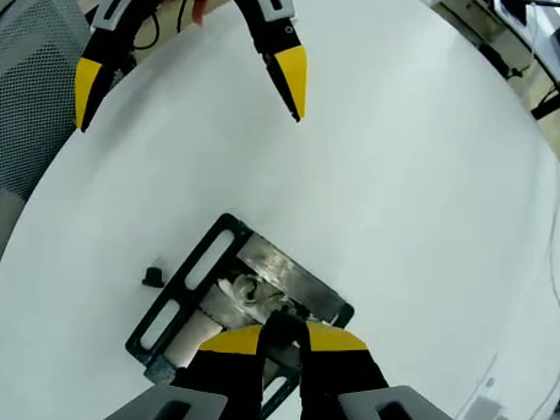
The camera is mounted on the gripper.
How far away does the spot at pixel (316, 148) sit from the point where this was shot? No need to be exact.
0.23 m.
Quick one: depth of the spot at pixel (292, 54)? No need to be exact.
0.14 m.
Estimate depth: the spot at pixel (277, 98). No need to be exact.
0.23 m.
Based on this photo, what's the distance between the spot at pixel (374, 298) and the dark rubber stopper at (283, 328)? No need to be exact.
0.13 m.
